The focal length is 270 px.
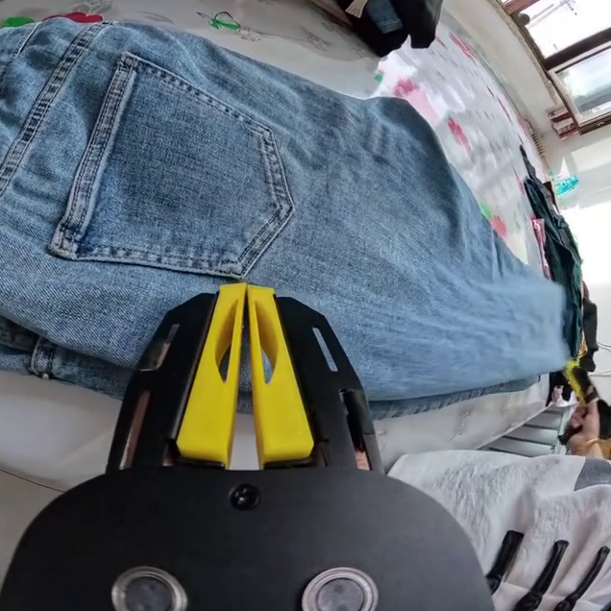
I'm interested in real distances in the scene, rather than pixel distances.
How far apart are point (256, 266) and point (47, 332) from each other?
15.4 centimetres

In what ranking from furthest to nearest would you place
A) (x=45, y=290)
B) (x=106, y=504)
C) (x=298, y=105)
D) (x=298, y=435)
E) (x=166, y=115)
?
1. (x=298, y=105)
2. (x=166, y=115)
3. (x=45, y=290)
4. (x=298, y=435)
5. (x=106, y=504)

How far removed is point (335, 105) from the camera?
0.868 ft

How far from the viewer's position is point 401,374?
0.943 feet

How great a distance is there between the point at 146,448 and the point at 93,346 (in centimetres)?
10.7

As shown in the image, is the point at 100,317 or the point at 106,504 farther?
the point at 100,317

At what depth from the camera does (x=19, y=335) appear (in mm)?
105

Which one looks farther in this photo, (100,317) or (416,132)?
(416,132)

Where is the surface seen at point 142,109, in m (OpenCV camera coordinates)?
(-0.118, -0.151, 0.148)

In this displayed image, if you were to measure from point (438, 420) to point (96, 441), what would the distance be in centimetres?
42.8

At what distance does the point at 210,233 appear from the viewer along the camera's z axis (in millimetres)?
187

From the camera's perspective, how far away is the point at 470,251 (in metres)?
0.40

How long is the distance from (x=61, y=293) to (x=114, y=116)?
138mm

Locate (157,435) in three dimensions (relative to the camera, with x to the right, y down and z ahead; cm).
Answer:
(-3.7, 3.4, 5.8)

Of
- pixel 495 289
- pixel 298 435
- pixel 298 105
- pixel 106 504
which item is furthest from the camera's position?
pixel 495 289

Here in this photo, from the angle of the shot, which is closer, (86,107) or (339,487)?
(339,487)

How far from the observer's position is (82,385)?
132mm

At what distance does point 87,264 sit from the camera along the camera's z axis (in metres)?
0.13

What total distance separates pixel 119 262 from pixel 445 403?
42.6cm

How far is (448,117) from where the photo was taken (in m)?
0.56

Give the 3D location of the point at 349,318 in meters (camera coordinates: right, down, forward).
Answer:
(0.041, 0.012, 0.254)

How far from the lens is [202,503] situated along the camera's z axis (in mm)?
45

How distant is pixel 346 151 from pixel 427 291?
19.3 cm
